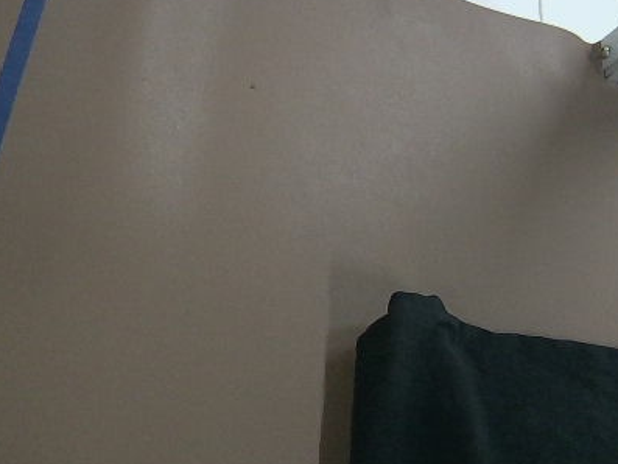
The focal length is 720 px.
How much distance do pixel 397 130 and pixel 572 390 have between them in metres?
0.179

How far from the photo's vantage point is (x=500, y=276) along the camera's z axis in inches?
16.62

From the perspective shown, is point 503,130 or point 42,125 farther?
point 503,130

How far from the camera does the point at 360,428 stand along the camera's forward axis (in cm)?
35.0

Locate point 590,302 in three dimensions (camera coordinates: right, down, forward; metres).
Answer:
(0.171, 0.043, 0.440)

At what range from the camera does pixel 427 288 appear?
40.2 cm

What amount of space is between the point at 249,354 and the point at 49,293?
0.097m

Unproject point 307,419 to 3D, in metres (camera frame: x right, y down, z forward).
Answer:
(-0.001, 0.090, 0.353)

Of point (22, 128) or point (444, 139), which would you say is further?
point (444, 139)

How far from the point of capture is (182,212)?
14.27 inches

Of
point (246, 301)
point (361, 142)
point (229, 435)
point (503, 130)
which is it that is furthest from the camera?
point (503, 130)

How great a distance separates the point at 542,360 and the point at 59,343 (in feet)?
0.845

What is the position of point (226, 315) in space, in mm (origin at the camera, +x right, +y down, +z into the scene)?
(-40, 40, 353)

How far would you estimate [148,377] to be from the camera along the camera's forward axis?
330 millimetres

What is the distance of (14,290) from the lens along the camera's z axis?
0.321 m

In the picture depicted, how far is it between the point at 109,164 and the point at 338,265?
0.421 feet

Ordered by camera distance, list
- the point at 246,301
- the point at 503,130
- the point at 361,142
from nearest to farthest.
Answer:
1. the point at 246,301
2. the point at 361,142
3. the point at 503,130

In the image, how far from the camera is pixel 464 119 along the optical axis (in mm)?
452

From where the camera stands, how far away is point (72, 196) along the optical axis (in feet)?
1.131

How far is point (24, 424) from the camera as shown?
0.305 meters

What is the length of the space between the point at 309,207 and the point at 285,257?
3.2 cm

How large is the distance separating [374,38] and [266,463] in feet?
0.852

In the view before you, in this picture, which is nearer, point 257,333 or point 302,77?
point 257,333
